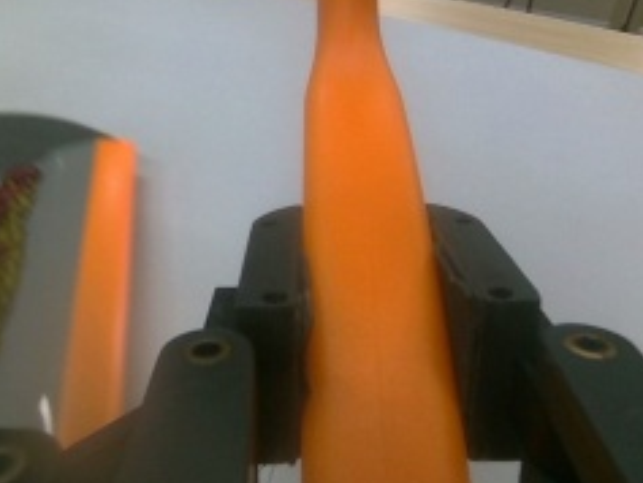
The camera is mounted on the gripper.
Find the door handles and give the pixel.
not in this picture
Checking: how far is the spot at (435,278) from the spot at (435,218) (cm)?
2.0
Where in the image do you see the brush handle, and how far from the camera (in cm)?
(364,166), 11.1 cm
